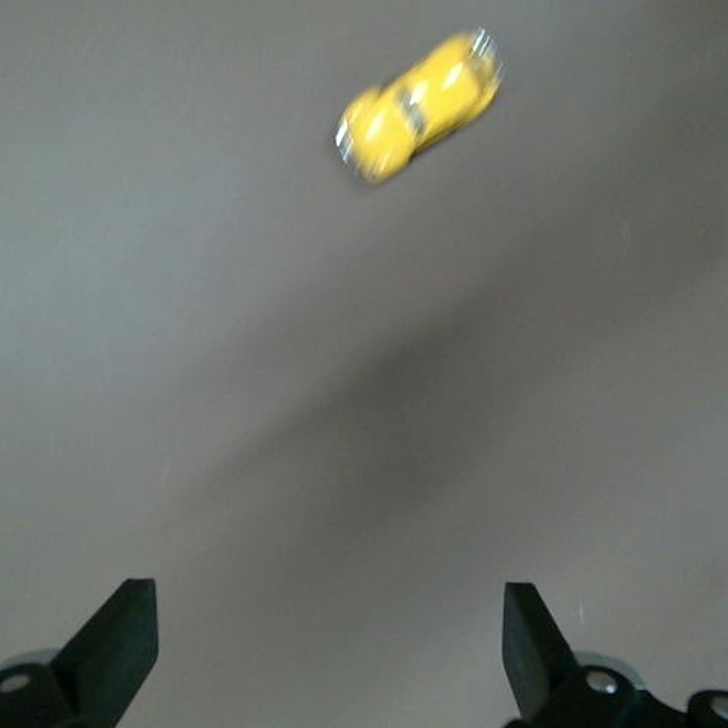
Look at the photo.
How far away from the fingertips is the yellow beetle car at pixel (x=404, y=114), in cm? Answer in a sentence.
Right now, the yellow beetle car at pixel (x=404, y=114) is 29.4 cm from the gripper tips.

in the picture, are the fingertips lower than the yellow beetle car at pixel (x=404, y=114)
Yes.

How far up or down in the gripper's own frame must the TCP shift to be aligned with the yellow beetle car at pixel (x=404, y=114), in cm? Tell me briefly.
It's 20.1 cm up.

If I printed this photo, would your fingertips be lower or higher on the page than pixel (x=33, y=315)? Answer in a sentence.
The fingertips are lower in the photo.

